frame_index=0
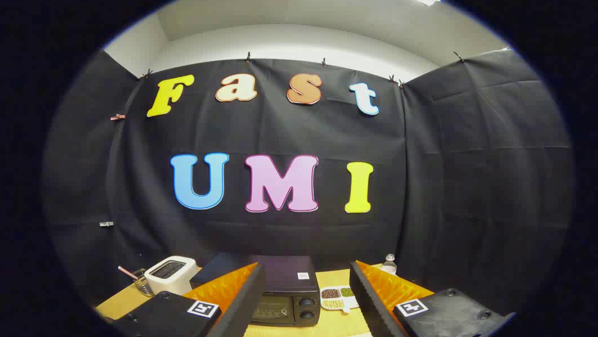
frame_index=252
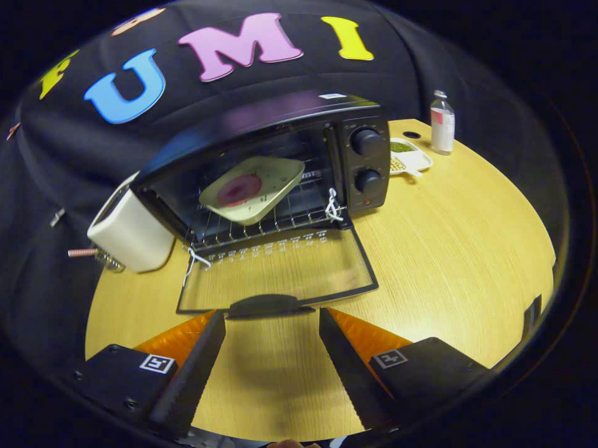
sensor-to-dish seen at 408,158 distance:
377 millimetres
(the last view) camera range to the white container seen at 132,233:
269 millimetres
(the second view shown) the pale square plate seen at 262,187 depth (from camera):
285 millimetres
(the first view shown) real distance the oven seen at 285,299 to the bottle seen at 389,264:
380 millimetres
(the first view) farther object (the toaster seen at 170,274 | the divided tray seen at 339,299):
the divided tray
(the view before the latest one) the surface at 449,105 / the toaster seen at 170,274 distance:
1567 millimetres
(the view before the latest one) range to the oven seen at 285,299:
308 millimetres
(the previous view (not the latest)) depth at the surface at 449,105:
760 millimetres
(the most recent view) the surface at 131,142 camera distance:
490 millimetres
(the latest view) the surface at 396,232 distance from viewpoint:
280 millimetres
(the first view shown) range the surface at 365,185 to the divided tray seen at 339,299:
690 millimetres
